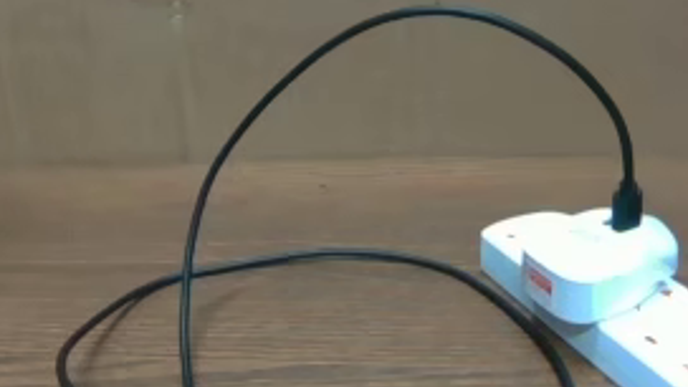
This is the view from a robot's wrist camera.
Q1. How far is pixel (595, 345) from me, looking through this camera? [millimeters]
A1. 397

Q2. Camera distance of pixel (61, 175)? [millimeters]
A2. 636

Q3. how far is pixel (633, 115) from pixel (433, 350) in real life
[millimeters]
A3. 287

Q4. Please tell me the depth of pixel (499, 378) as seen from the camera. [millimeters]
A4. 398

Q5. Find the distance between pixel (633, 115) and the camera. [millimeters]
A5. 612

